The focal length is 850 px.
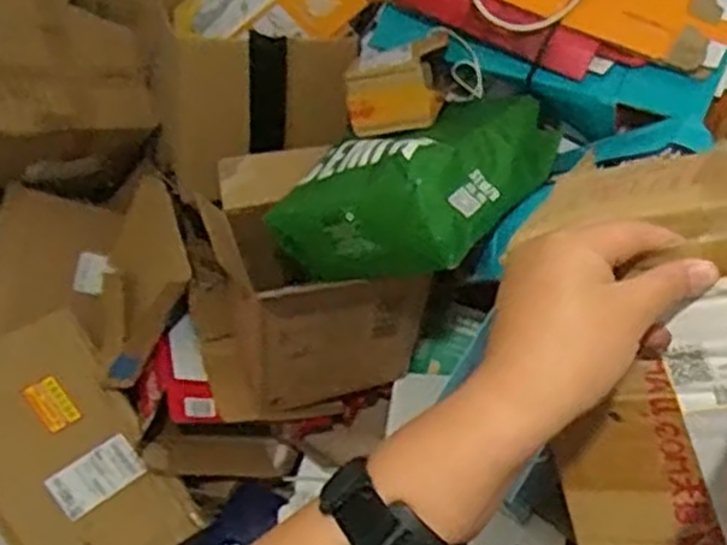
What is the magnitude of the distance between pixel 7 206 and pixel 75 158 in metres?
0.14

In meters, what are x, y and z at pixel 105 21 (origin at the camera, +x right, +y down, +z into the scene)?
(-0.438, -0.433, 1.510)

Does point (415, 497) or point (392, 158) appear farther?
point (392, 158)

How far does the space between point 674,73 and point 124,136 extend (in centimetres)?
97.1

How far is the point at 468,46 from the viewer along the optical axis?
1139 mm

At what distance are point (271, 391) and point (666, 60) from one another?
0.72m

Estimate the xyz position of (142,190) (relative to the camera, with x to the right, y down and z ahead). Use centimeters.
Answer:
(-37.6, -14.2, 151.7)

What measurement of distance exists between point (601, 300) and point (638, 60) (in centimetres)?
79.4

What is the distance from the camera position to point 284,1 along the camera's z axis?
1.22 meters

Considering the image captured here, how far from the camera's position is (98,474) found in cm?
129.6

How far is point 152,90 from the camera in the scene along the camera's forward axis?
5.401 ft

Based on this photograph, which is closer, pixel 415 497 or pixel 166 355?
pixel 415 497

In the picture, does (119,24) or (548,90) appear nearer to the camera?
(548,90)

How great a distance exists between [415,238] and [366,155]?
0.421 ft

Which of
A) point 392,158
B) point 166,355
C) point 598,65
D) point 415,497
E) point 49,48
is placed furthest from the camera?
point 49,48

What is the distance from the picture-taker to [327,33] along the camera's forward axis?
48.83 inches

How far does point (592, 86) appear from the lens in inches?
41.90

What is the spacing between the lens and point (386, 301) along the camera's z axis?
46.22 inches

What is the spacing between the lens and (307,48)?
4.106ft

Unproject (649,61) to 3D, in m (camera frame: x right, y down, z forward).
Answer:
(0.362, -0.267, 1.041)

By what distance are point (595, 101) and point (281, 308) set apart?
0.50 metres

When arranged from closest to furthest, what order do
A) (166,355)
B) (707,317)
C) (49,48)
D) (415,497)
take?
(415,497), (707,317), (166,355), (49,48)

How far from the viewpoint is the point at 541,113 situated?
1.09m
